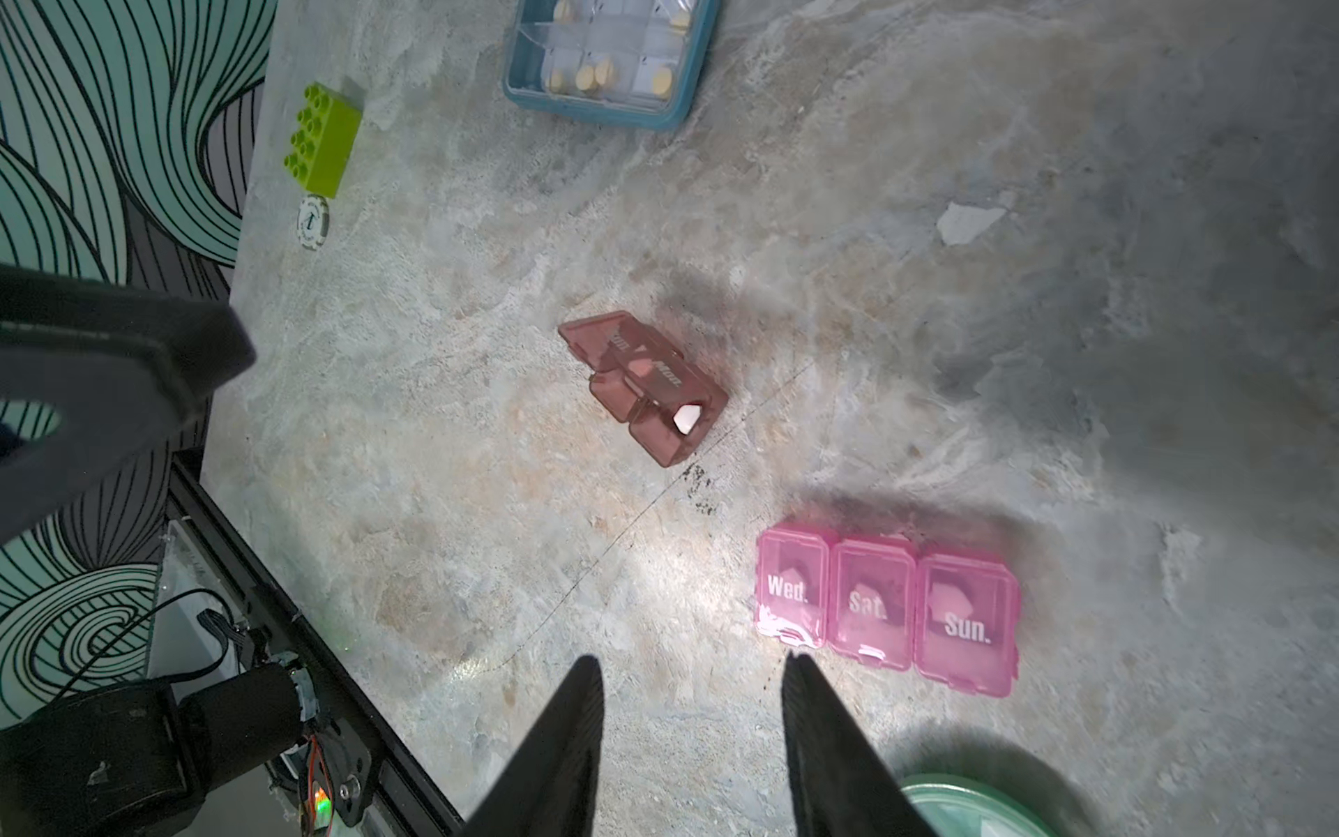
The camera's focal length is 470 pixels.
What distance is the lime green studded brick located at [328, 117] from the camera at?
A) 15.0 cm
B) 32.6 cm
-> B
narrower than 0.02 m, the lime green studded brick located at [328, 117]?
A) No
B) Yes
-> A
